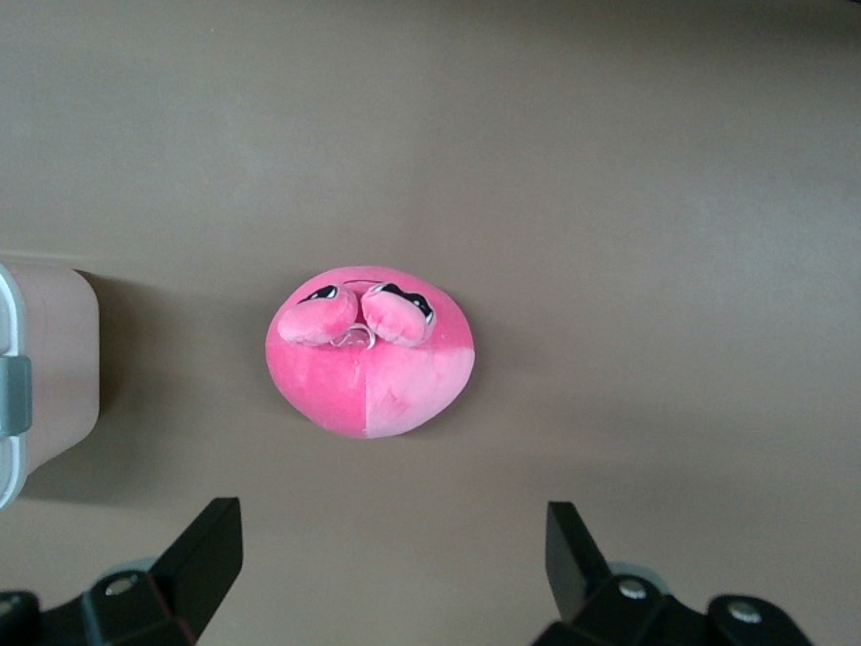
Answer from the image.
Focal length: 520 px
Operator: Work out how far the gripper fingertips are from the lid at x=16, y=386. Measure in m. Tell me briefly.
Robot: The lid at x=16, y=386 sits 0.405 m from the gripper's fingertips.
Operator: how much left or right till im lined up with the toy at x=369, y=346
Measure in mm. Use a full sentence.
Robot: Relative to the jaws, the side-to-side position of the toy at x=369, y=346 is 38 mm left.
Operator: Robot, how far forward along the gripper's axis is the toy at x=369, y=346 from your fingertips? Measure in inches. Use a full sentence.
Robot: Ignoring sideways offset, the toy at x=369, y=346 is ahead of the fingertips along the gripper's pointing direction by 9.9 in.
